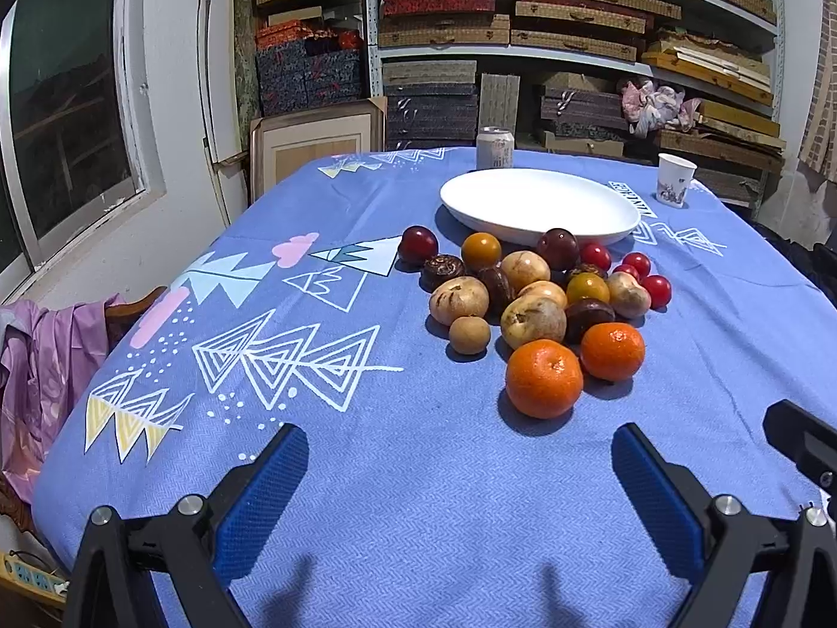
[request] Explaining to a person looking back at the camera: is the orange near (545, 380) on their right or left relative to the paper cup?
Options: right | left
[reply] right
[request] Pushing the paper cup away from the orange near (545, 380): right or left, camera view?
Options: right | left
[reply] right
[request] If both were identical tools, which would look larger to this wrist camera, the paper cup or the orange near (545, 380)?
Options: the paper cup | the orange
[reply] the orange
